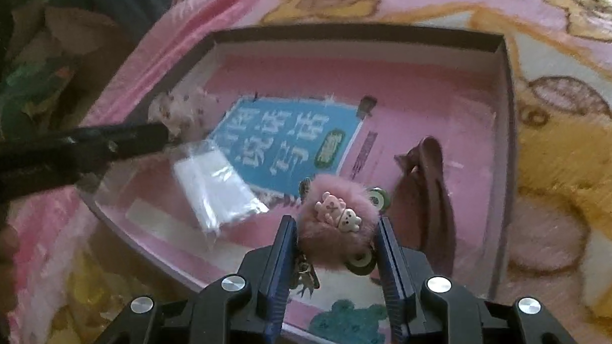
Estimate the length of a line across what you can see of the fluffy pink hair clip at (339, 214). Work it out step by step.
Physical span ≈ 3.4 cm
Endpoints: (323, 265), (350, 181)
Span in pixels = √((350 - 323)² + (265 - 181)²) = 88 px
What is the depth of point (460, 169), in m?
0.175
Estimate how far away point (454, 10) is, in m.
0.299
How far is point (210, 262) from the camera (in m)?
0.171
